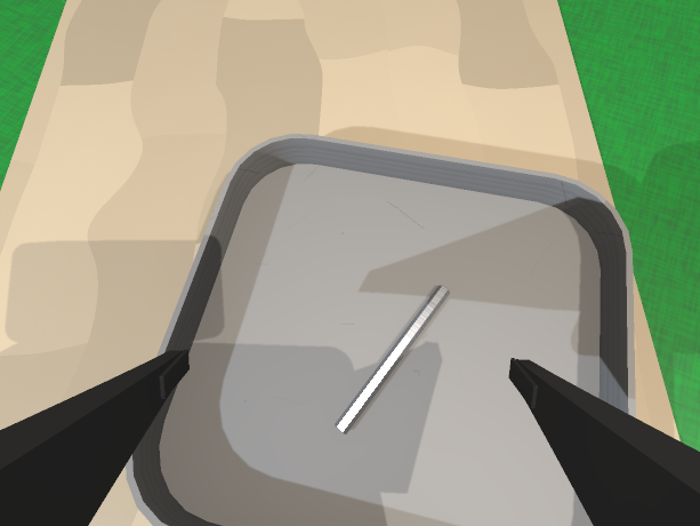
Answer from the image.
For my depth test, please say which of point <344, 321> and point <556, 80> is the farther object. Point <556, 80> is further away.
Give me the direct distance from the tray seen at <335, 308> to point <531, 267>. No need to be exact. It's about 8 cm.
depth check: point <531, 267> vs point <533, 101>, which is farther point <533, 101>
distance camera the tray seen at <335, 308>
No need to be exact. Approximately 16 cm.
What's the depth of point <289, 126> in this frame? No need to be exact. It's 20 cm away.
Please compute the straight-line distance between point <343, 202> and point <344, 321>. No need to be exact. Estimated: 5 cm.
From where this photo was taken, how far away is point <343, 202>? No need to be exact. 18 cm, roughly.
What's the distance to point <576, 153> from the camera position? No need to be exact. Maybe 19 cm.
